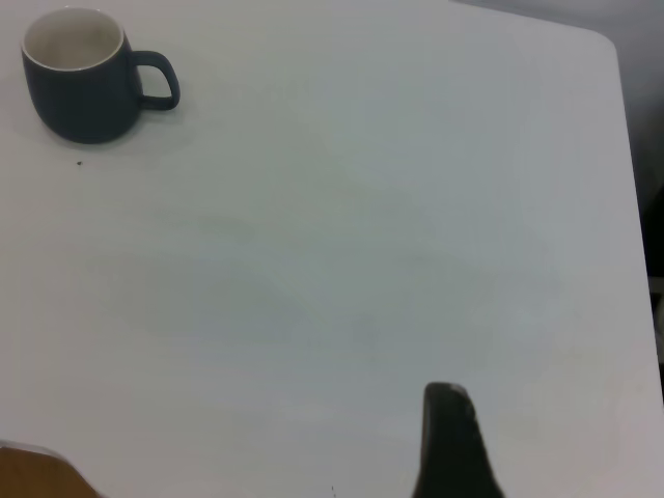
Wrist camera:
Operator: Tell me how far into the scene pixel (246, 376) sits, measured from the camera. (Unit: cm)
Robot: roughly 48.4 cm
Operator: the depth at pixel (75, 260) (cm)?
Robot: roughly 51.7 cm
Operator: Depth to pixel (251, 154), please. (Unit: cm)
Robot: roughly 59.2 cm
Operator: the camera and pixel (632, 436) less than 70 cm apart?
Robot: yes
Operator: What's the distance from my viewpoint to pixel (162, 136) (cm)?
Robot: roughly 59.1 cm
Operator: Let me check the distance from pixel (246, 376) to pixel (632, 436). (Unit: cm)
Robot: roughly 30.2 cm
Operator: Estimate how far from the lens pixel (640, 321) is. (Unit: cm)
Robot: roughly 54.6 cm
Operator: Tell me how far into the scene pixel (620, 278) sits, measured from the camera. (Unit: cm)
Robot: roughly 56.5 cm
